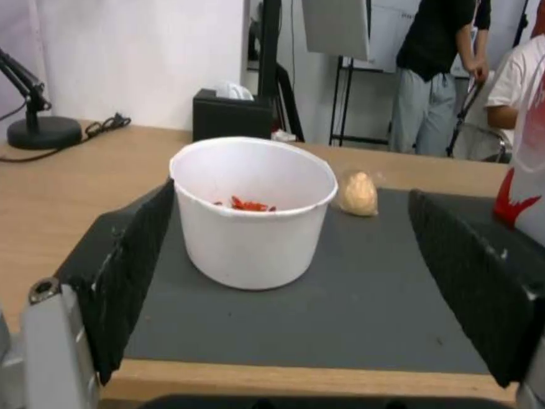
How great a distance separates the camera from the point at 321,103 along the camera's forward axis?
9.872 ft

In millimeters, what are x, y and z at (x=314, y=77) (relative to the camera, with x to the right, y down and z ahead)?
(407, -930, 2930)

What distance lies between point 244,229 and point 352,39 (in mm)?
1703

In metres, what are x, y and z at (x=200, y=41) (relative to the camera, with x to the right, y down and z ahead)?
(-0.193, -0.328, 0.800)

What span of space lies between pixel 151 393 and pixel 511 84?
2.31 metres

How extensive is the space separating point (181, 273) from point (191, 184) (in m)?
0.11

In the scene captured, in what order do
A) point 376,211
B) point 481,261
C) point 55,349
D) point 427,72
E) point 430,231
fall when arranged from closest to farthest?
point 55,349 → point 481,261 → point 430,231 → point 376,211 → point 427,72

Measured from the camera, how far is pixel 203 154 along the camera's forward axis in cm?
47.6

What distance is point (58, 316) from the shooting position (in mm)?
69

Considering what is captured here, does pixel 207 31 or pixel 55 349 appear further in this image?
pixel 207 31

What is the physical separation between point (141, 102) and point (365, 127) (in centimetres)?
261.6

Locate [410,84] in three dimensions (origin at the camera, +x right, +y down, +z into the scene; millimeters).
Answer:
(952, -624, 2083)

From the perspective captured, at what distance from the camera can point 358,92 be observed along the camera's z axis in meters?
2.96

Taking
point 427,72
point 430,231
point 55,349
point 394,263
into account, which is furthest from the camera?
point 427,72

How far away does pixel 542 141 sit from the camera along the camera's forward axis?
0.47 meters

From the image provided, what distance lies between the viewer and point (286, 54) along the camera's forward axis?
2837 mm

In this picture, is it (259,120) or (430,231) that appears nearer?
(430,231)

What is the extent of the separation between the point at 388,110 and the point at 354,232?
2.81m

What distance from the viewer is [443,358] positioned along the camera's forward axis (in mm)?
328

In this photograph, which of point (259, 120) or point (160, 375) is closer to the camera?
point (160, 375)

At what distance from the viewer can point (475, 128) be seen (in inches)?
80.49

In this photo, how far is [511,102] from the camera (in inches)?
72.22

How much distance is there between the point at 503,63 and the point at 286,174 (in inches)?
82.60
